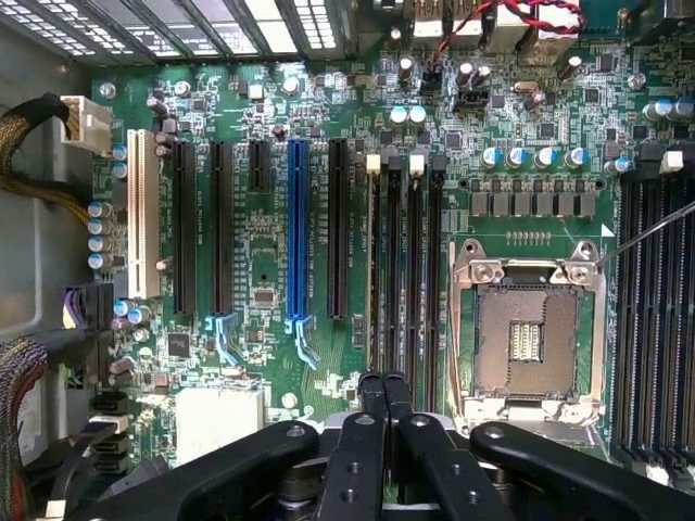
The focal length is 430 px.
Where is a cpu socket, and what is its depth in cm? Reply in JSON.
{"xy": [528, 331], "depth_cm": 21.4}
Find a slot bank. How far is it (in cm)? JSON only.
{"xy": [405, 270], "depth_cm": 21.8}
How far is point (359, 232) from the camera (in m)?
0.22
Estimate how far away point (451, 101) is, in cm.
21.4
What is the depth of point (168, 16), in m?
0.18
